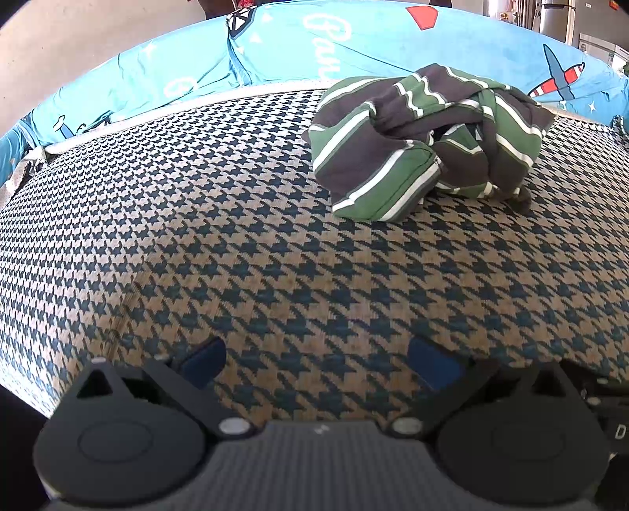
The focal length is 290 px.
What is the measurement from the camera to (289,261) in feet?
0.706

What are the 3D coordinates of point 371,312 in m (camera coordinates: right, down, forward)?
(0.032, 0.026, 0.183)

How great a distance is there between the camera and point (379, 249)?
0.704ft

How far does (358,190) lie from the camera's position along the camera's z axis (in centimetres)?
22.3

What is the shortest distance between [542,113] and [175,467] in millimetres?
324

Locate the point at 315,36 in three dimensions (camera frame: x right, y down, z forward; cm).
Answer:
(-0.9, -43.3, 41.3)

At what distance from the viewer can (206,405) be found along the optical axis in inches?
2.65

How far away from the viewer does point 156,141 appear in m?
0.404

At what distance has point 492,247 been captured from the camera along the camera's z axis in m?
0.204

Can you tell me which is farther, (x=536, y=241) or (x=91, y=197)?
(x=91, y=197)

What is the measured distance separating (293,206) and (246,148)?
0.474 ft

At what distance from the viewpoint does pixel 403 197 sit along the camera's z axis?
0.683 feet

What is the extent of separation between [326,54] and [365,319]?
501mm

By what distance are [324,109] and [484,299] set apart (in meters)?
0.200

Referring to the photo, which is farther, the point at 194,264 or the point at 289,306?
the point at 194,264

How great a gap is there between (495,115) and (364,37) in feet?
1.211

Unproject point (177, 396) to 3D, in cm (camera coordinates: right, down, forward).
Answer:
(-3.9, 3.4, 6.9)

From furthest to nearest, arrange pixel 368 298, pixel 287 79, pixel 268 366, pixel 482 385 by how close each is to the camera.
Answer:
pixel 287 79
pixel 368 298
pixel 268 366
pixel 482 385

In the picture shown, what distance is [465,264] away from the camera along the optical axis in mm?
198

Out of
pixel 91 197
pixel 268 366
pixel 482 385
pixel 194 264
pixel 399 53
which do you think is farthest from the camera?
pixel 399 53

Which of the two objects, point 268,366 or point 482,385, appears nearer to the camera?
point 482,385

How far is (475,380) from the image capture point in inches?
2.95

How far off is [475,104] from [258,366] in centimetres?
25.9
